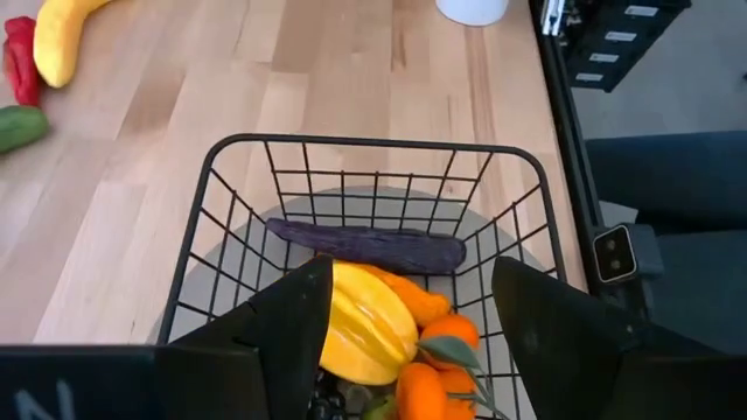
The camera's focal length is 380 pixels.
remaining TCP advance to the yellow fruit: 0.147 meters
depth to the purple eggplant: 0.335 meters
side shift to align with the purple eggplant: left: 0.018 meters
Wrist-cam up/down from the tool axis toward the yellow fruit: down
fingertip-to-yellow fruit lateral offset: left: 0.021 meters
